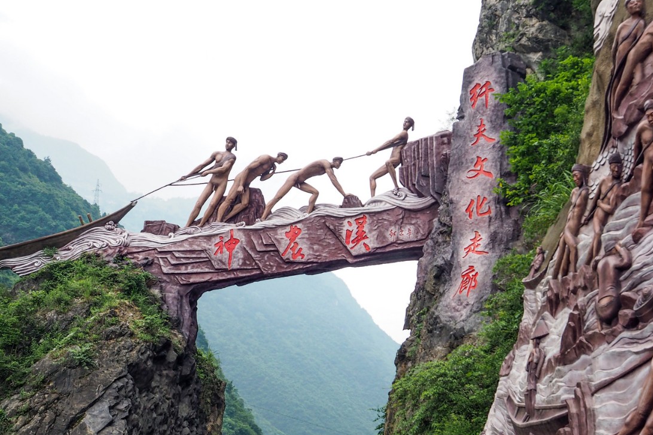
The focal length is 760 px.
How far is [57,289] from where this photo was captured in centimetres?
2081

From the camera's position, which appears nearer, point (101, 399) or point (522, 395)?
point (522, 395)

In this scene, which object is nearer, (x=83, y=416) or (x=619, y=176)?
(x=619, y=176)

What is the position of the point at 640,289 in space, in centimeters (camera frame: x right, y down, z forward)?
(283, 65, 664)

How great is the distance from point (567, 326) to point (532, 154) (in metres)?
7.69

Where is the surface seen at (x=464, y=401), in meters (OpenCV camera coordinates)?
(2.30, 3.06, 12.43)

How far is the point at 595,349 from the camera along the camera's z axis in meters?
7.11

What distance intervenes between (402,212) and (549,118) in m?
4.53

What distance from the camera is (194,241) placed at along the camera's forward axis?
2099 cm

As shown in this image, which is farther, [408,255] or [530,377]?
[408,255]

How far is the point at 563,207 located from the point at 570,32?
9.12 meters

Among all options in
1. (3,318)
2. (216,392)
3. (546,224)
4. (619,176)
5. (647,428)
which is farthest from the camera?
(216,392)

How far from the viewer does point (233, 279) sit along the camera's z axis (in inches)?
806

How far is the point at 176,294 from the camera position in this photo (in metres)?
21.1

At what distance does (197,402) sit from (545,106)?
512 inches

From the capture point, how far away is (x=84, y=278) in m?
21.1

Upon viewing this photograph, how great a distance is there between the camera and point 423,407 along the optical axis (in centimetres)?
1291

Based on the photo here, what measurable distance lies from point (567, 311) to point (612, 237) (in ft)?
3.49

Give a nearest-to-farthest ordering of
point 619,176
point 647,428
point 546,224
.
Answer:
point 647,428 < point 619,176 < point 546,224

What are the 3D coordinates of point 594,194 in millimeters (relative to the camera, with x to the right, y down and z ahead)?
(2897, -254, 8013)

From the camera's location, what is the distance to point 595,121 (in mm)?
8985

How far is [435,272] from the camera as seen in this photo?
52.7 feet

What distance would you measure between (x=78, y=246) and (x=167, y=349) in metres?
4.50
